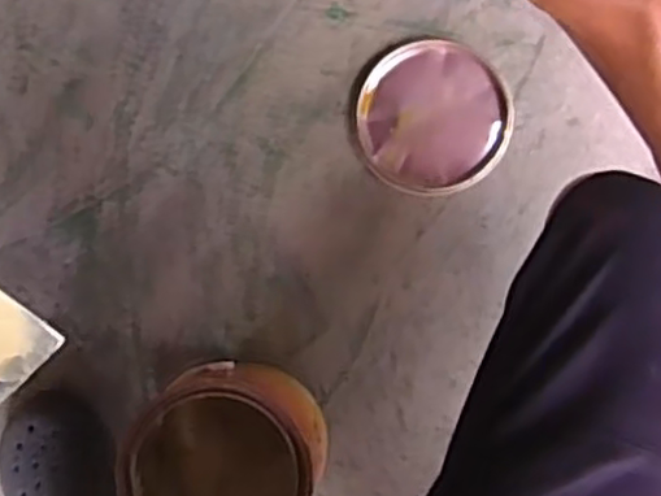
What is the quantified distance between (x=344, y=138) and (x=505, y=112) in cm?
15.5

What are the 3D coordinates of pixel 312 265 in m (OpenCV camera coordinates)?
(-0.018, 0.017, 0.847)

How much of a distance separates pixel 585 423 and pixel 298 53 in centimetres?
47.1

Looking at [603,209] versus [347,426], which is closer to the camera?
[603,209]

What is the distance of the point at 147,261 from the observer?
85.3cm

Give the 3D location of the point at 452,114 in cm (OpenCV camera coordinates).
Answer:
(11.7, -12.8, 83.4)

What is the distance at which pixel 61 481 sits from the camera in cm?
79.0

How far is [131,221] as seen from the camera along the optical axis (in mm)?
856

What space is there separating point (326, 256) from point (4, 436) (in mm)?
355

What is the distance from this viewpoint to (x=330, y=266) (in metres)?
0.846

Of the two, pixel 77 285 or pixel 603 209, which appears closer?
pixel 603 209

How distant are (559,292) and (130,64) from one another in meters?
0.492

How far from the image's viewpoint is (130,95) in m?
0.861

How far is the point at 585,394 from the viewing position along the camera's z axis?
561mm

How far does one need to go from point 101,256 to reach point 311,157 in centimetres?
23.1

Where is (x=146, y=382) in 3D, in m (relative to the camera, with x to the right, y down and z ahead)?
(-0.184, 0.134, 0.856)

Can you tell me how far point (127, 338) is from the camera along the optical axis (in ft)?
2.802

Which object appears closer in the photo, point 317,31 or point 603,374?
point 603,374

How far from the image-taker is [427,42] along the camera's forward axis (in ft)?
2.757

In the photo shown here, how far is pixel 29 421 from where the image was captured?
32.11 inches

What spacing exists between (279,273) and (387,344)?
0.413ft
